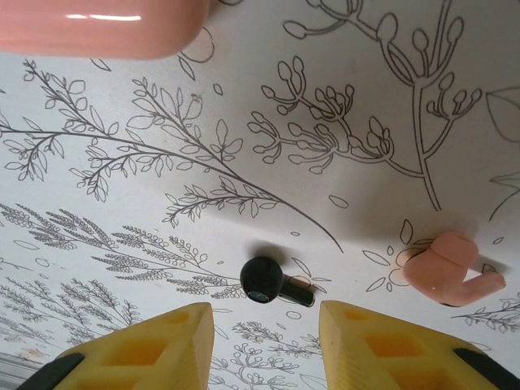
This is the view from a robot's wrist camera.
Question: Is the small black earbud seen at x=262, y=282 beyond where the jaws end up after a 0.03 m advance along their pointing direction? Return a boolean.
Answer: false

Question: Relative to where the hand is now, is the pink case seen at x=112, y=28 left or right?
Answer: left

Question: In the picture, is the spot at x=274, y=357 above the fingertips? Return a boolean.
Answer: false

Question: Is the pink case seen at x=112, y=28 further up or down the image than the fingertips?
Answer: up

